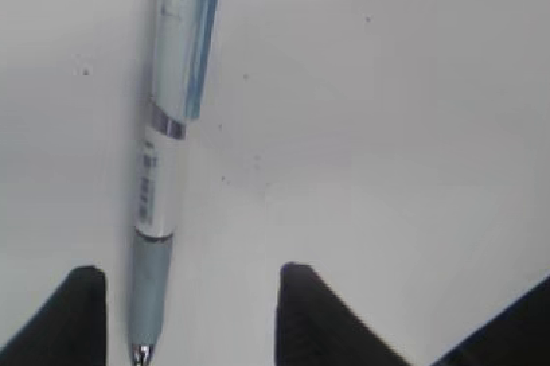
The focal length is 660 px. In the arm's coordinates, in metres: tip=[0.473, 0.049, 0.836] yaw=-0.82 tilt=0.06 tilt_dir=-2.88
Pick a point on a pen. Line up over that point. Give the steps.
Pen: pixel (167, 121)
Going straight down, the gripper lands at: (197, 141)
Offset right in the picture ≈ -0.008 m
Offset up in the picture ≈ 0.009 m
Picture right, in the arm's axes = (cos(yaw), sin(yaw)) = (cos(-0.82), sin(-0.82)) = (0.682, -0.731)
Picture up, in the arm's axes = (-sin(yaw), cos(yaw)) = (0.731, 0.682)
Move = offset right × picture right + offset up × picture up = -0.008 × (0.682, -0.731) + 0.009 × (0.731, 0.682) = (0.001, 0.012) m
New position = tip + move = (0.473, 0.049) + (0.001, 0.012) = (0.474, 0.061) m
Length of the move = √(0.001² + 0.012²) = 0.012 m
Lined up before moving (within 0.02 m)? 0.012 < 0.02, so yes
